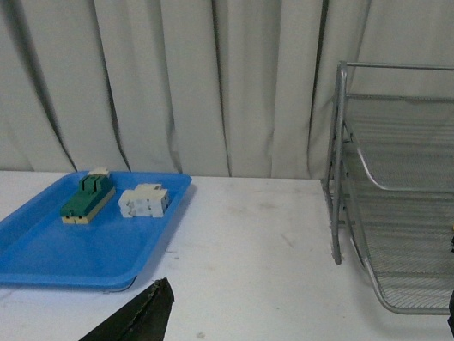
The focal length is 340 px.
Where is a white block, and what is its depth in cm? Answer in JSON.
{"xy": [143, 202], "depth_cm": 59.7}
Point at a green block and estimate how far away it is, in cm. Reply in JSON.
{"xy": [87, 196], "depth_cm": 62.1}
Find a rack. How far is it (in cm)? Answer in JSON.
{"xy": [341, 155], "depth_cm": 51.2}
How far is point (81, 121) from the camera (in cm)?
67.9
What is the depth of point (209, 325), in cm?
40.8
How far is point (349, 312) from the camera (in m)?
0.43
